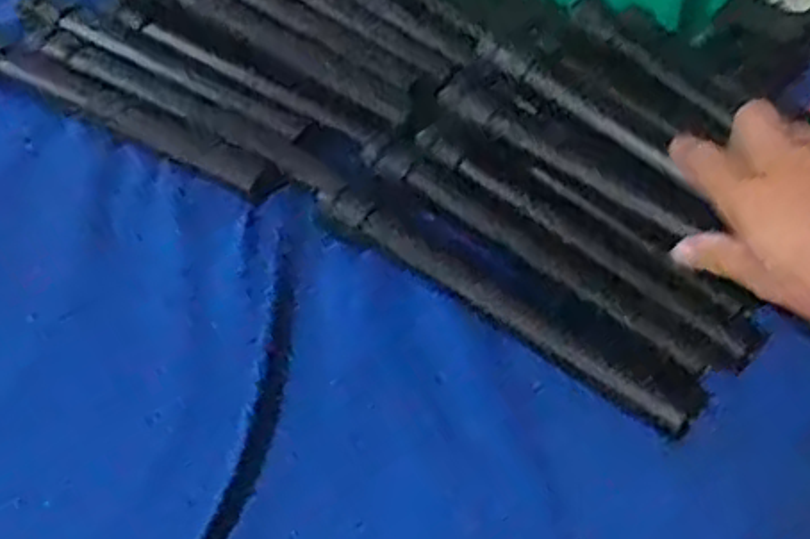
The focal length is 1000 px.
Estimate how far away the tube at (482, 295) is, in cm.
54.2
